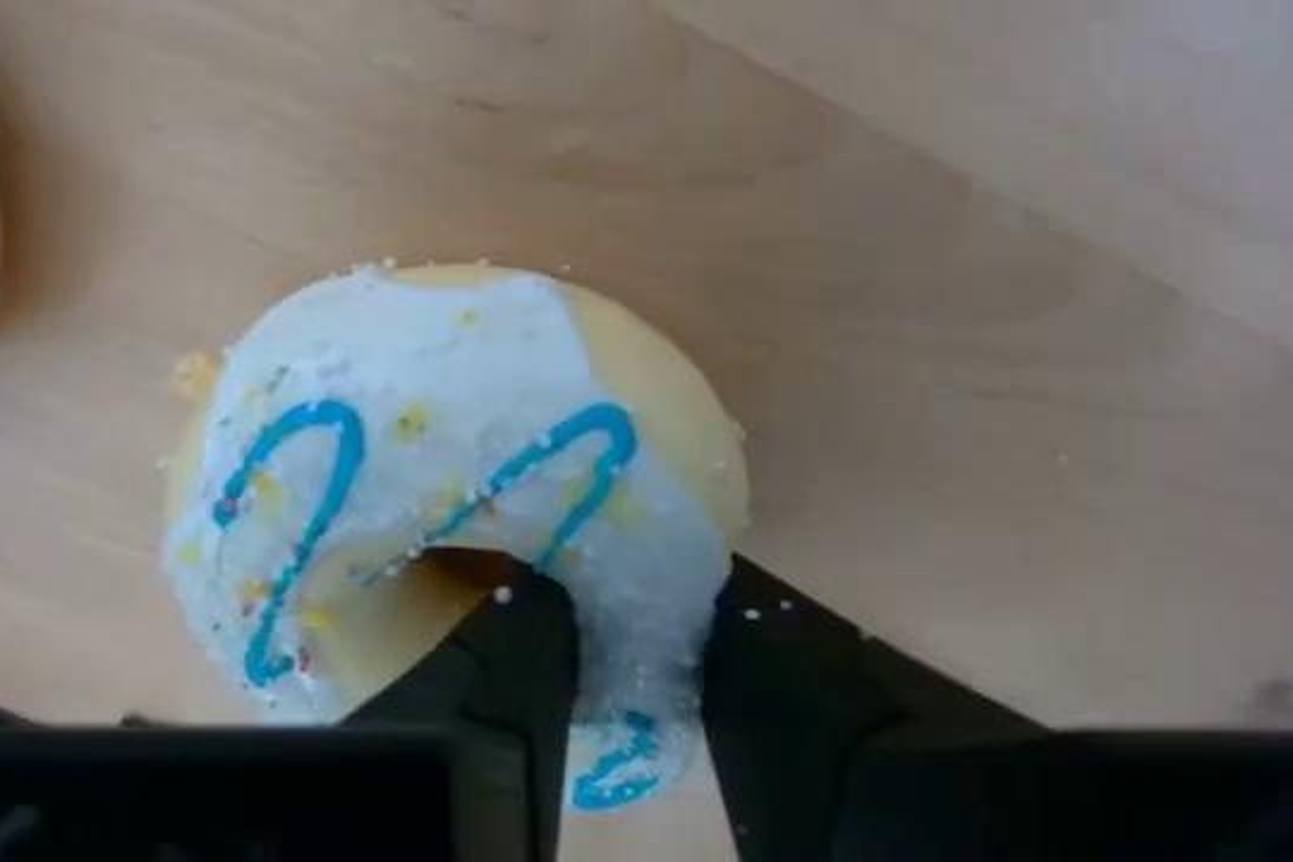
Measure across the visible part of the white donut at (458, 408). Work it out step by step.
Physical size ≈ 6.8 cm
Edges: (188, 434), (719, 588)
Size in pixels = √((719 - 188)² + (588 - 434)²) = 553 px
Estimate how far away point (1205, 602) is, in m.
0.111
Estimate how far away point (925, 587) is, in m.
0.120
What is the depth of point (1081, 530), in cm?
10.9
